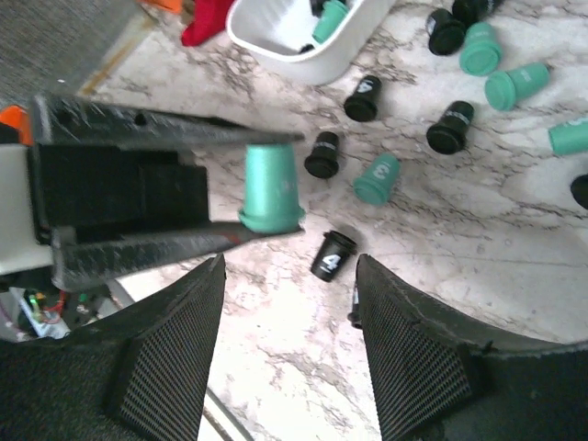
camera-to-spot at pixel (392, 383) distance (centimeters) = 9
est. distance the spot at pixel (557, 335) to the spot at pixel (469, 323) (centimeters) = 25
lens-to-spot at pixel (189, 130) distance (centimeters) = 18
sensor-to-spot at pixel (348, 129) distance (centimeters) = 39
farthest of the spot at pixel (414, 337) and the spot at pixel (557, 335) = spot at pixel (557, 335)
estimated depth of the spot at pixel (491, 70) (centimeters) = 34
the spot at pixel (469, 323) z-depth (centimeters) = 8
